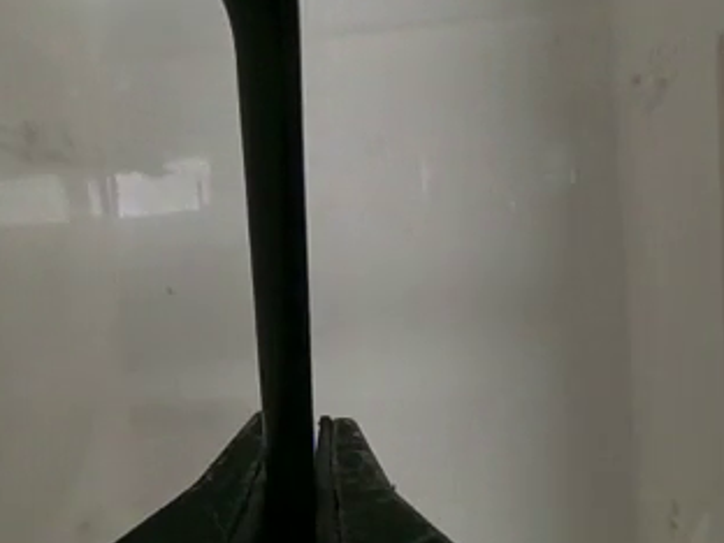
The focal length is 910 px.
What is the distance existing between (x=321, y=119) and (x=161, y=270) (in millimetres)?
53

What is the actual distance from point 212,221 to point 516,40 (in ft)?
0.268

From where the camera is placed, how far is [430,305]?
21.3cm

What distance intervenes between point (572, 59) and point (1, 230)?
0.128m

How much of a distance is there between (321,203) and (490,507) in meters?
0.082

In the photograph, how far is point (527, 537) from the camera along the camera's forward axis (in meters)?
0.212

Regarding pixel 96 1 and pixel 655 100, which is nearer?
pixel 655 100

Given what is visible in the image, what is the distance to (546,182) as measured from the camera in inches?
8.25

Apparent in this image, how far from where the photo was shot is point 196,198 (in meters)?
0.219

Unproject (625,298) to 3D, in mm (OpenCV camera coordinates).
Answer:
(59, 6, 206)

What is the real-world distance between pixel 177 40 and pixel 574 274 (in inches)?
4.25

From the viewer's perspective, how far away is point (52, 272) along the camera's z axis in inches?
7.54

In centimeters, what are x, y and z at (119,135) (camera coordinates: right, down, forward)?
(-5.9, -3.3, 22.0)

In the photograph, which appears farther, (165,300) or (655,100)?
(165,300)

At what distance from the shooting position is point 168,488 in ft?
0.727

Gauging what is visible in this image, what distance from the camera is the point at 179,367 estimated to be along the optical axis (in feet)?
0.723

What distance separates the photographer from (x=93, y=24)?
21.9 centimetres

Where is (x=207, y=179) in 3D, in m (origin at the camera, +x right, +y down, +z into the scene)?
(-0.037, -0.022, 0.218)

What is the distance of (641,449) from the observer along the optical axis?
8.02 inches

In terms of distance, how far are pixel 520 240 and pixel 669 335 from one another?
4.1 centimetres
